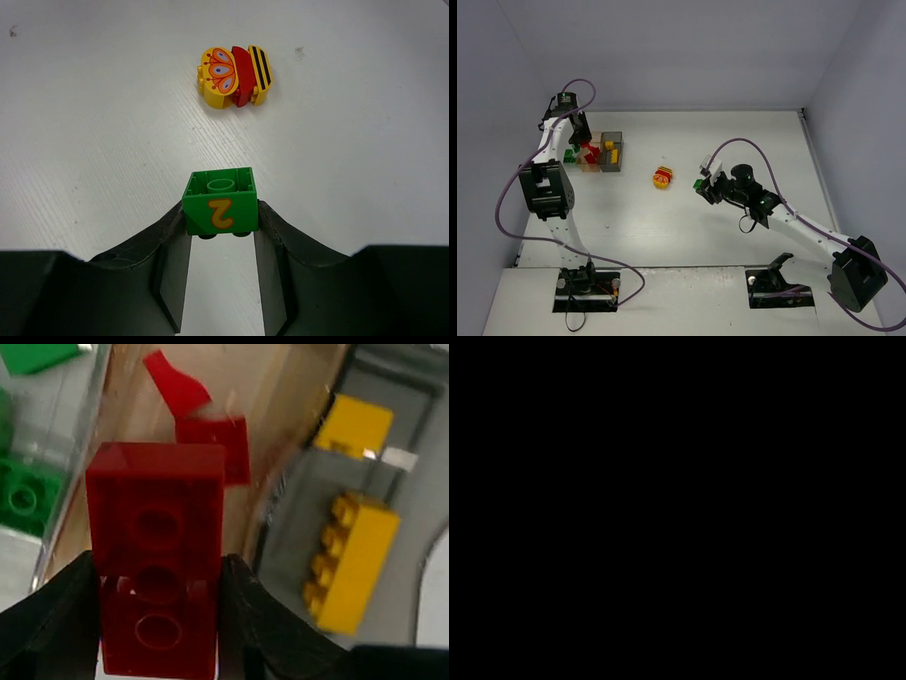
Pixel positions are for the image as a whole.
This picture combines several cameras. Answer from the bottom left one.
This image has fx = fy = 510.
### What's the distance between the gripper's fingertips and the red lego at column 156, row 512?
37 mm.

